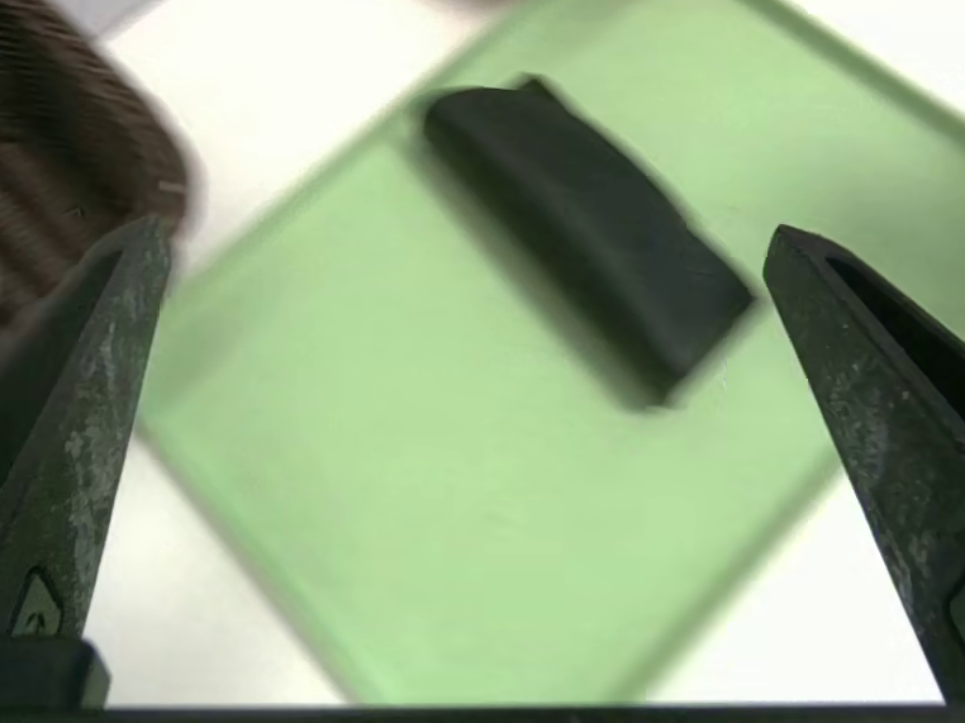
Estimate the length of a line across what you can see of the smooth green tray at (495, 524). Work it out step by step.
Physical size ≈ 26.6 cm
Edge pixels: (364, 138), (789, 521)
Apparent size = √((789 − 364)² + (521 − 138)²) = 572 px
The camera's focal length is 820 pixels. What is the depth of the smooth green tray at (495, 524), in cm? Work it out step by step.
Depth = focal length × physical size ÷ apparent size = 820 × 26.6 ÷ 572 = 38.1 cm
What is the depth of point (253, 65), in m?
0.462
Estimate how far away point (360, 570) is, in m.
0.348
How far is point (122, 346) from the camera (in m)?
0.102
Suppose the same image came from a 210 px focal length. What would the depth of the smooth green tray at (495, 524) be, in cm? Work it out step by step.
Depth = focal length × physical size ÷ apparent size = 210 × 26.6 ÷ 572 = 9.8 cm
